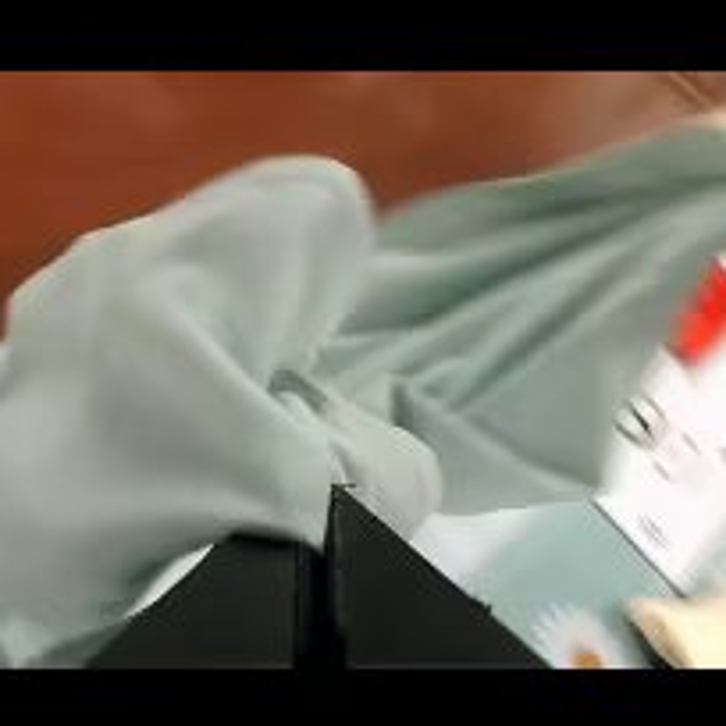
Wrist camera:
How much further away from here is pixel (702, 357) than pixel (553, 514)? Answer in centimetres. Approximately 33.3 centimeters.
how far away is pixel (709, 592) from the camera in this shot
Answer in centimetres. Approximately 94.2 centimeters.
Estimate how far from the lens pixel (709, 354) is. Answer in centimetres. Approximately 125.7 centimeters.
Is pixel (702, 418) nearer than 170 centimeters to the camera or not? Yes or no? Yes.
